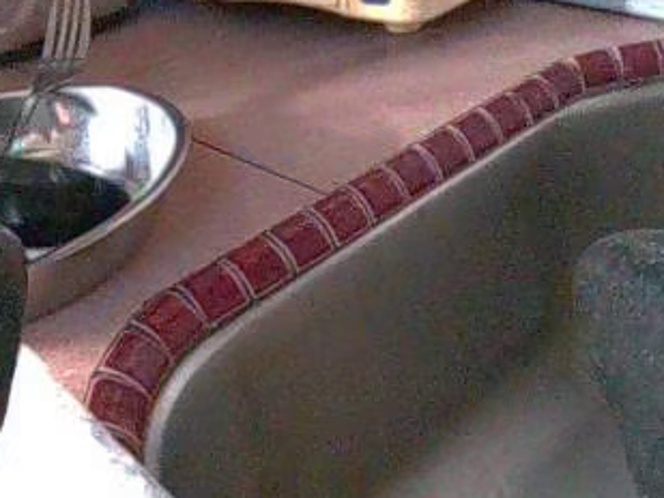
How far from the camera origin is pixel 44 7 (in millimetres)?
471

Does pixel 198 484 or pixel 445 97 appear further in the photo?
pixel 445 97

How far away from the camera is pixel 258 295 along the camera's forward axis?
0.287 metres

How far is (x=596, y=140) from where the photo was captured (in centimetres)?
39.3

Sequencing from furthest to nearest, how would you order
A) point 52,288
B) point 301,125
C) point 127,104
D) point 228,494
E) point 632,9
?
point 632,9
point 301,125
point 127,104
point 228,494
point 52,288

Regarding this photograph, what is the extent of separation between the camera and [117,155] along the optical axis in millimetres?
329

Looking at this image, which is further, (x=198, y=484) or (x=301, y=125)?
(x=301, y=125)

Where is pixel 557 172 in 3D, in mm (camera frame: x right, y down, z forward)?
(98, -34, 389)

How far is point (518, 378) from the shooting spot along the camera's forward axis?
0.414 meters

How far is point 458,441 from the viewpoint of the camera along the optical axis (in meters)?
0.391

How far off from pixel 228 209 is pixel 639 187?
0.654ft

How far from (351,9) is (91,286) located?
0.202 m

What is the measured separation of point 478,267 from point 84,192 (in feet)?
0.551

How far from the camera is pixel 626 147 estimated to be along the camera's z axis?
398 millimetres

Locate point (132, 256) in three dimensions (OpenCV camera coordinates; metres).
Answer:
(-0.070, 0.002, 0.291)

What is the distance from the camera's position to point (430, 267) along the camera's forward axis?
1.140 feet

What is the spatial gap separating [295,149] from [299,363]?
9.5 centimetres

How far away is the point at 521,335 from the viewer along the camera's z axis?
41.0 centimetres

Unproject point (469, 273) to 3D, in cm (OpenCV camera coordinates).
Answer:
(5.6, 1.0, 36.7)

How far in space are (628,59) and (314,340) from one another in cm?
20.1

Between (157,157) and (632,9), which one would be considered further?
(632,9)

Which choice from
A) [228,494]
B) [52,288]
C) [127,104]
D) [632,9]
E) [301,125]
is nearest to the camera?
[52,288]

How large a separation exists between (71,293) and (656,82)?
0.271 meters
